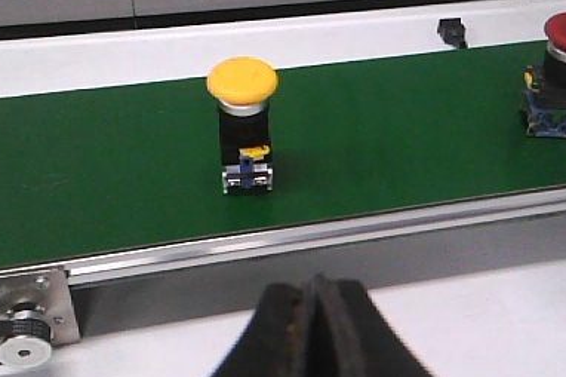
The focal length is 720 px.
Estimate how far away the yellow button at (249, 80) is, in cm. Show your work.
True size ≈ 3.6 cm
Edges: (208, 80), (277, 80)
Apparent size = 277 - 208 = 69 px
Depth = focal length · true size / apparent size = 720 · 3.6 / 69 = 37.6 cm
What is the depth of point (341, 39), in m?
0.672
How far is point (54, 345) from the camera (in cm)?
42.3
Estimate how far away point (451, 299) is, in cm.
46.1
